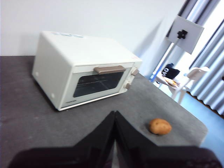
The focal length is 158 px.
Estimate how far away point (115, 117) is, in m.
0.12
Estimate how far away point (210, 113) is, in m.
2.93
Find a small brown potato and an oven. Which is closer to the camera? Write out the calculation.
Small brown potato: at (160, 126), depth ≈ 62.0 cm
Oven: at (85, 71), depth ≈ 47.3 cm
Comparison: 47.3 < 62.0
Closer to the camera: oven
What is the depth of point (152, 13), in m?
1.21
